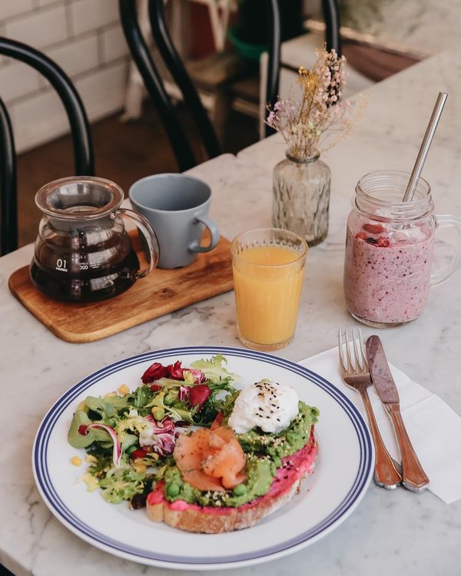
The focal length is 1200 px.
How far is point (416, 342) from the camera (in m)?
1.12
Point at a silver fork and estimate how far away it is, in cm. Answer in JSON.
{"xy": [361, 385], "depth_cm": 106.4}
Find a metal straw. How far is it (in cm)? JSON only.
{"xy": [425, 147], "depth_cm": 108.5}
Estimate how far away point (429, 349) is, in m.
1.12
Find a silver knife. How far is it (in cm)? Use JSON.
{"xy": [394, 412], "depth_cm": 102.7}
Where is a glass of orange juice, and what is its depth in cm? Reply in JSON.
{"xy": [268, 285], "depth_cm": 109.6}
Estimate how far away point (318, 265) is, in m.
1.25
